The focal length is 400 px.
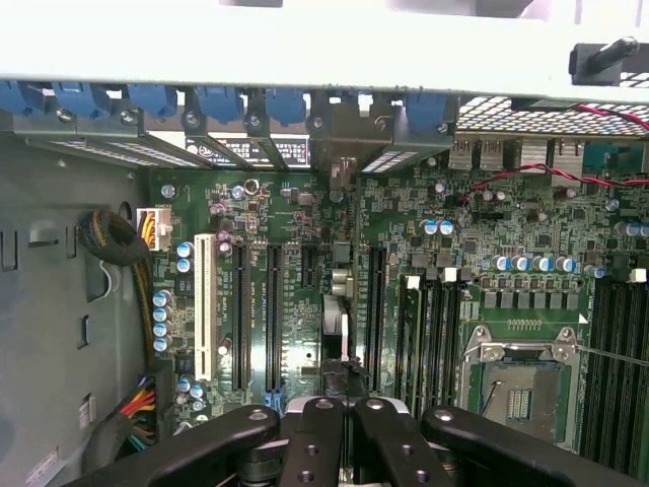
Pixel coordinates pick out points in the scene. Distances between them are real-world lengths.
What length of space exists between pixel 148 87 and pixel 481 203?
0.194m

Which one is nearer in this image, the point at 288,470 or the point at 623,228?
the point at 288,470

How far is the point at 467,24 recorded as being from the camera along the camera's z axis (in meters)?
0.088

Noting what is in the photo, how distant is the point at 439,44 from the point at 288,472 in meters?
0.094

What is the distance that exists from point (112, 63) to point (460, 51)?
0.077 meters

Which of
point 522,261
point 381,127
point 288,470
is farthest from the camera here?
point 522,261

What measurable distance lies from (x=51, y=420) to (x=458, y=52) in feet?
0.649

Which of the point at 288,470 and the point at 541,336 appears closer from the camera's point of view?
the point at 288,470

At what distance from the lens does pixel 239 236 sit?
24.0 cm

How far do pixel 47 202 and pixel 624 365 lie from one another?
330 millimetres

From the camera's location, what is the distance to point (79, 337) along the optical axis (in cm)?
18.2

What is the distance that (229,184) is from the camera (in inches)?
9.37

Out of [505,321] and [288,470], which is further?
[505,321]

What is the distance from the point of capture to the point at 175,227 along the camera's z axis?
0.783 ft

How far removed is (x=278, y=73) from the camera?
0.087m

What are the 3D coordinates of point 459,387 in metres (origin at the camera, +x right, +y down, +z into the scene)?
(0.086, 0.088, 0.252)

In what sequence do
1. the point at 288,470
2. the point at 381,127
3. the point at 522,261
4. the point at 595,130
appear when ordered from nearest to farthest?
1. the point at 288,470
2. the point at 381,127
3. the point at 595,130
4. the point at 522,261

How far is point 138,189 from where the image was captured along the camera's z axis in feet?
0.770

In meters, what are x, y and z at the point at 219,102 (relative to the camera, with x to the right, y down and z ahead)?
(-0.030, -0.042, 0.116)

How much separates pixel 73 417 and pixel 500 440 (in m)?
0.180

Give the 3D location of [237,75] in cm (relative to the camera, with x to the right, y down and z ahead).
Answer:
(-1.9, -3.8, 8.7)

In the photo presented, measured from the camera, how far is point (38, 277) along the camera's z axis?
153 mm

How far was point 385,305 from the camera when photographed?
0.807ft
